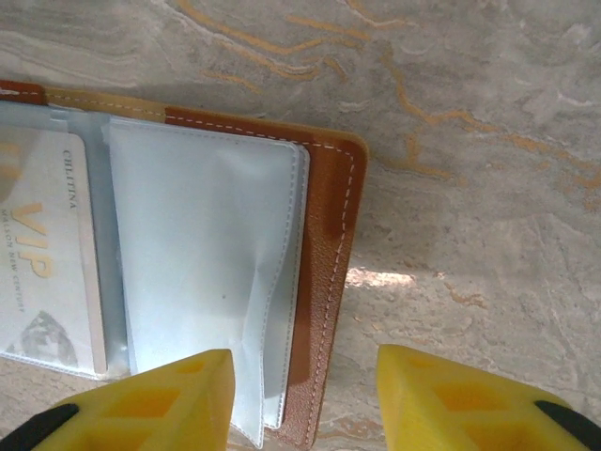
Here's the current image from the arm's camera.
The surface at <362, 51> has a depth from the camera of 99 mm.
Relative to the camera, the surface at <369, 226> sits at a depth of 115 mm.
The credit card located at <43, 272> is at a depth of 122 mm.
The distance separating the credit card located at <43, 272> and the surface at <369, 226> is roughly 110 mm.
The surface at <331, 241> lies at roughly 101 mm from the camera.
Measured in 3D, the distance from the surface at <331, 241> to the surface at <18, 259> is 106 mm.
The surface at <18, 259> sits 122 mm from the camera.
